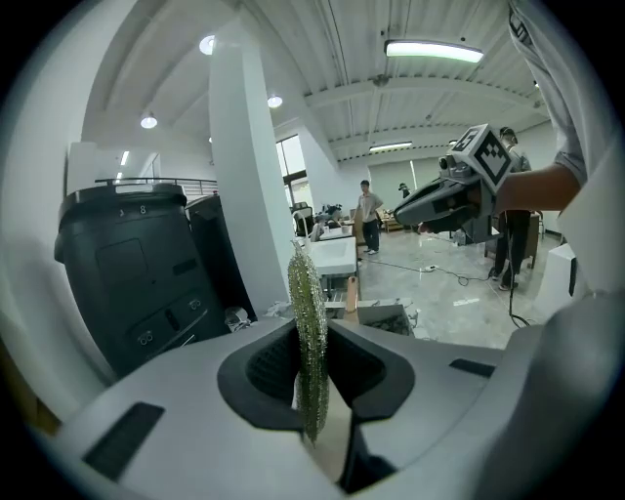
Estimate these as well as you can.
**Question:** What's the depth to the glossy floor at <440, 292>? I need it in cm. Tell me briefly.
**Answer:** 143.0 centimetres, roughly.

**Question:** the depth at point <402, 211>? I need it in cm. Tell me briefly.
**Answer:** Its depth is about 19.2 centimetres.

**Question:** Point <201, 311> is how far from the camera? I need it in cm. Tell me briefly.
**Answer:** Its depth is about 52.9 centimetres.

**Question:** Is point <334, 315> out past 22 centimetres from the camera? Reply YES or NO.
**Answer:** YES.

**Question:** Relative to the camera, is point <416, 244> farther off than point <263, 279>? Reply YES or NO.
**Answer:** YES.

**Question:** How far away does point <227, 142> sit from the point where this was shot? I need it in cm. Tell me briefly.
**Answer:** I'd say 51.9 centimetres.

**Question:** Report the depth value at point <420, 202>. I need it in cm. Tell me briefly.
**Answer:** Approximately 17.2 centimetres.

